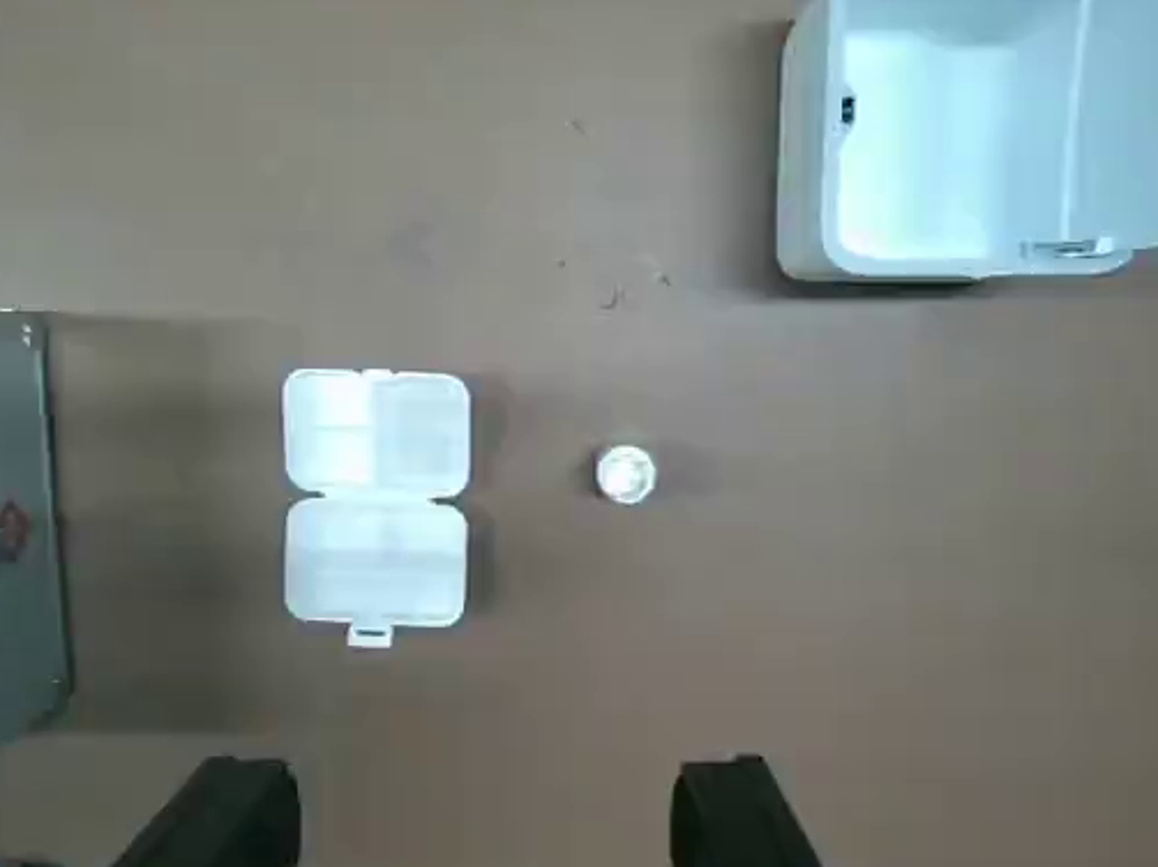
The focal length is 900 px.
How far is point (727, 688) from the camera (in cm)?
57.2
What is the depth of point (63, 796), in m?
0.598
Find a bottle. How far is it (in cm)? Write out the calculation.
Position in the image: (626, 473)
Edges: (596, 475), (656, 475)
Size in the image = 656 − 596 = 60 px
Actual size ≈ 3.4 cm
Distance from the camera = focal length × actual size / size in the image = 900 × 3.4 / 60 = 51.0 cm
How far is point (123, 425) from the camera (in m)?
0.551
